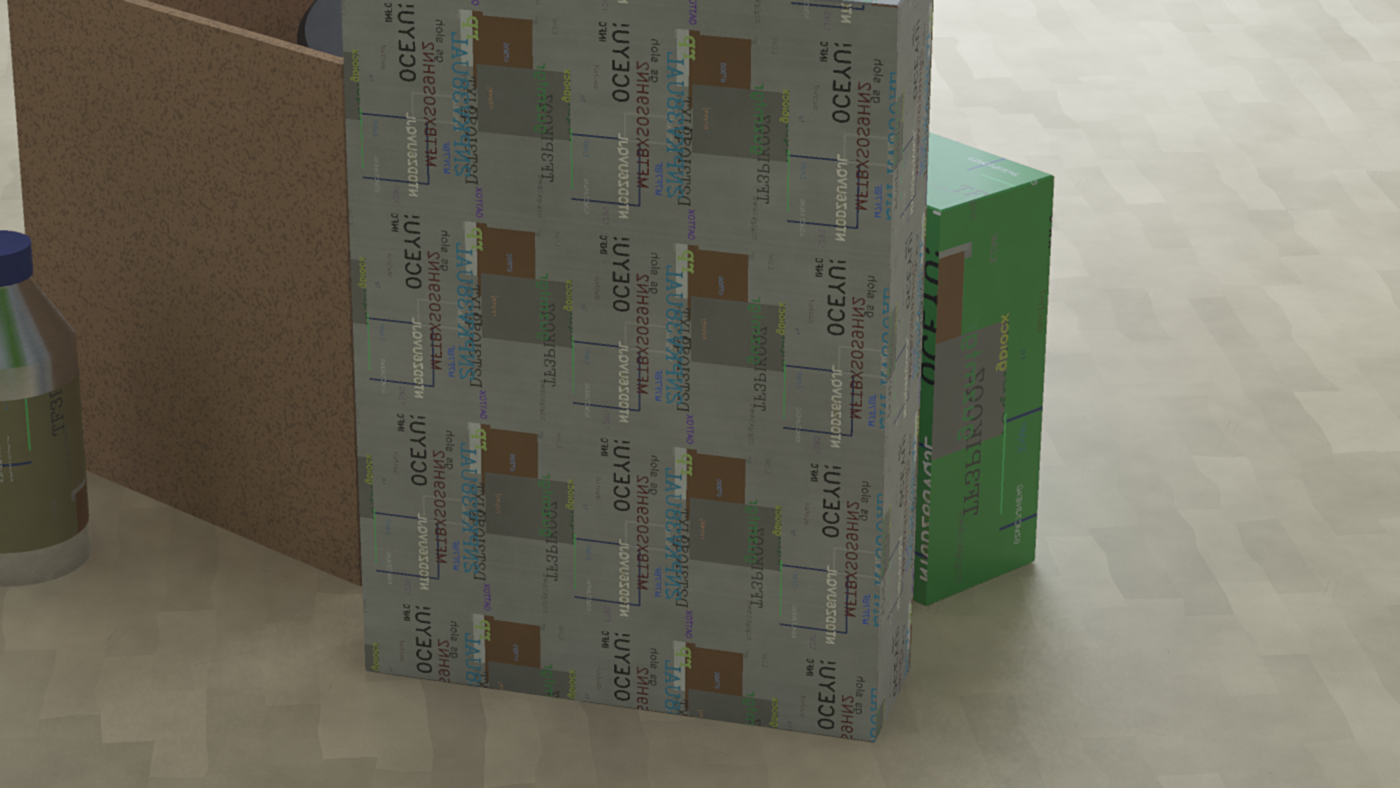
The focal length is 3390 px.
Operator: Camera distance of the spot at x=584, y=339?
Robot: 4.0 feet
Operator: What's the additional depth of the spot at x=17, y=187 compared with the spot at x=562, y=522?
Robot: 1.8 feet
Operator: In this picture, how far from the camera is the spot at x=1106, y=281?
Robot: 5.5 feet
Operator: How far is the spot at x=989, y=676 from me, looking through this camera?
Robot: 4.3 feet
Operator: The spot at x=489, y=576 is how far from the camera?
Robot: 4.2 feet
